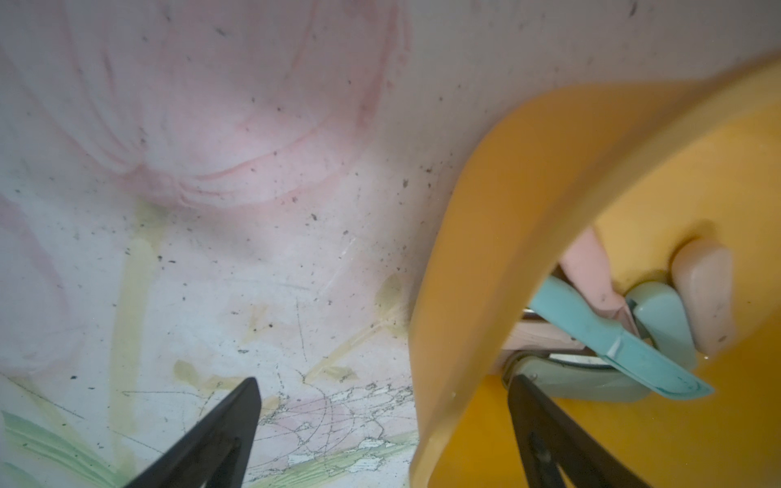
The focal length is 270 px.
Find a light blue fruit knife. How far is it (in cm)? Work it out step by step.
Pixel: (557, 303)
Opposite edges: (609, 364), (630, 334)
Size in the image = √((630 − 609)² + (364 − 334)²) = 37 px
Actual size ≈ 1.8 cm
Depth = focal length × actual size / size in the image = 270 × 1.8 / 37 = 13.1 cm
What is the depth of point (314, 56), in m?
0.08
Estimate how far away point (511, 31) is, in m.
0.09
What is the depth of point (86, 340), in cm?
12.4
